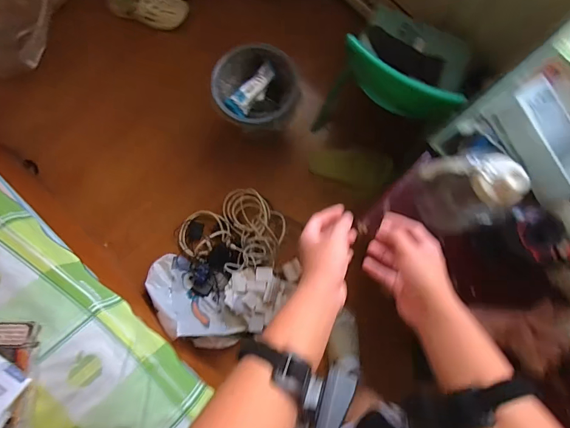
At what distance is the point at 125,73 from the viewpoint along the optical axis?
4.080 ft

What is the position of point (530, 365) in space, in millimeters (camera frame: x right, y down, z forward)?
(439, 272, 678)

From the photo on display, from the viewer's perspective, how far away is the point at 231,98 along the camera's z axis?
102.7 cm

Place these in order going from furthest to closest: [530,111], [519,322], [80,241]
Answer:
[80,241], [519,322], [530,111]

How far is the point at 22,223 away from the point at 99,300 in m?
0.256

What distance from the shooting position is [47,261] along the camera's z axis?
2.775ft

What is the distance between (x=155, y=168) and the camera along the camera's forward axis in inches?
49.13

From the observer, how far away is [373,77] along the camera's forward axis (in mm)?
968

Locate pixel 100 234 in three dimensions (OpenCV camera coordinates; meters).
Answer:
(-0.576, 0.064, 1.183)

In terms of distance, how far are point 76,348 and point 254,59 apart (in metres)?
0.872

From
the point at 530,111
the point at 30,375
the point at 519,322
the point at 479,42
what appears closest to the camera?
the point at 530,111

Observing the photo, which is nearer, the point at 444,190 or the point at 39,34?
the point at 444,190

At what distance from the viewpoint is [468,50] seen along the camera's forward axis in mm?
983

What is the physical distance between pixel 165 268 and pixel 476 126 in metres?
0.923

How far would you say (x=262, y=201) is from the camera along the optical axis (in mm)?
1211

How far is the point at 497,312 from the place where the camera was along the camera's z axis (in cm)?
73.5

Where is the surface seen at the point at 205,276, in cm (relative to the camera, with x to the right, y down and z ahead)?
(-25.0, 19.6, 119.3)

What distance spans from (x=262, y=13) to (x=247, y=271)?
0.982 m

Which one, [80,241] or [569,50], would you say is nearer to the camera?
[569,50]

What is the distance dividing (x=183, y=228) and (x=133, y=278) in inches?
8.33

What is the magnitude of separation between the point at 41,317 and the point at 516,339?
95.6 cm

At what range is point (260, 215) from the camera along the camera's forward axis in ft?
3.941

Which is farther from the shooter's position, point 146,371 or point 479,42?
point 479,42
